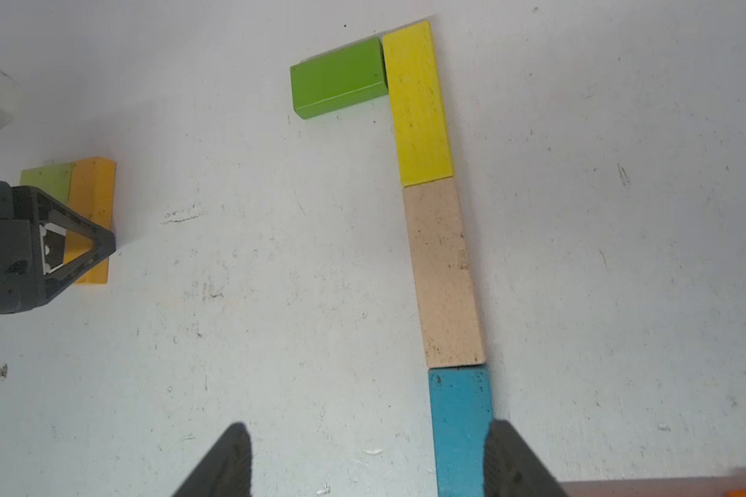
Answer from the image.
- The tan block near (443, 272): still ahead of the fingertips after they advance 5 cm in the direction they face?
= yep
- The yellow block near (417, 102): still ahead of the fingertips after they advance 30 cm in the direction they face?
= nope
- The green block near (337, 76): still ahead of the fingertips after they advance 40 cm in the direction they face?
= nope
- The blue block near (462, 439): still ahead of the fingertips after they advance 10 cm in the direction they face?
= nope
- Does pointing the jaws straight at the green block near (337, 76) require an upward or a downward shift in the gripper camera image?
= up
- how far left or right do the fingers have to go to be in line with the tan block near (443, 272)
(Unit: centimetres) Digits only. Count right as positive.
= +5
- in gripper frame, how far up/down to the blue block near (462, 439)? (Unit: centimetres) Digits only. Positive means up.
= -8
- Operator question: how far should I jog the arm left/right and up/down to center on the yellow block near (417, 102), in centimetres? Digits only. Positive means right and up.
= [+4, +4]
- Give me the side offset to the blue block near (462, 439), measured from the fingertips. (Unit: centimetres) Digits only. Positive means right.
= +5
